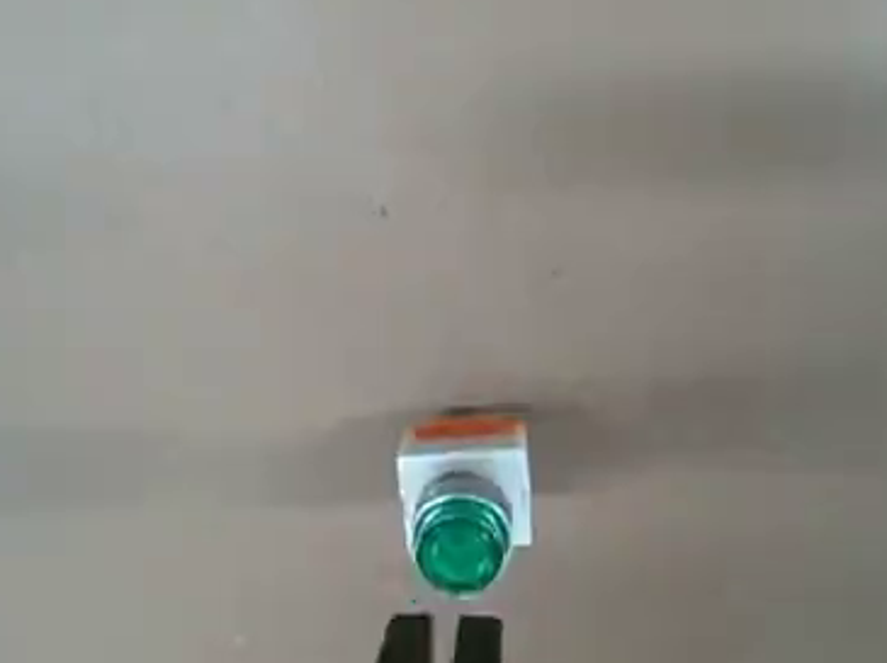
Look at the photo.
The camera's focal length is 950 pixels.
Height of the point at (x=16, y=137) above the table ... 0 mm.
